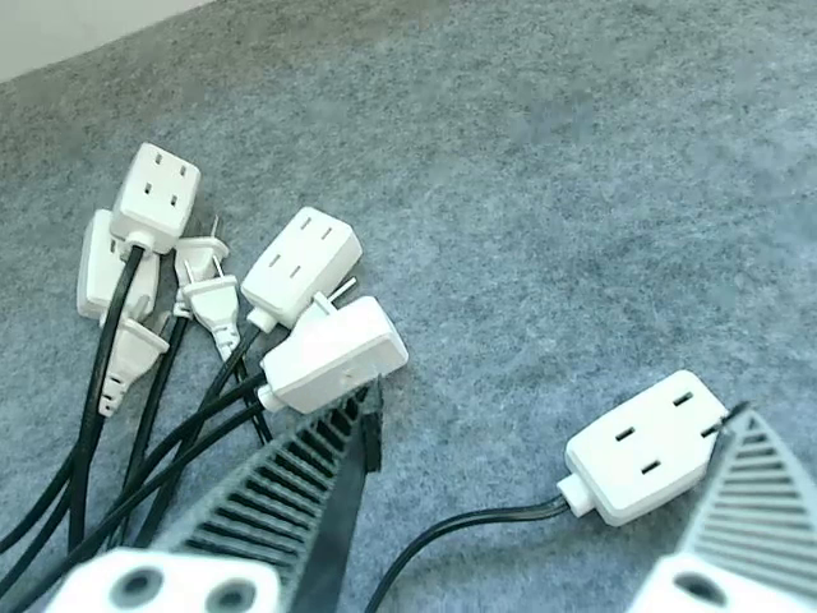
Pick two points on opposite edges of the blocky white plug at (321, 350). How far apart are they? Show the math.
True size ≈ 5.1 cm
Opposite edges: (267, 377), (388, 317)
Size in the image = √((388 - 267)² + (377 - 317)²) = 135 px
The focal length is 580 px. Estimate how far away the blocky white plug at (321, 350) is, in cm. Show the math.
Depth = focal length · true size / size in the image = 580 · 5.1 / 135 = 21.9 cm
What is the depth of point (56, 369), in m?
0.288
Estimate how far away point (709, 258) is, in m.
0.253
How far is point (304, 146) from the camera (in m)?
0.327
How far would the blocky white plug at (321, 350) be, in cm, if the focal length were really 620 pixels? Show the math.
Depth = focal length · true size / size in the image = 620 · 5.1 / 135 = 23.4 cm
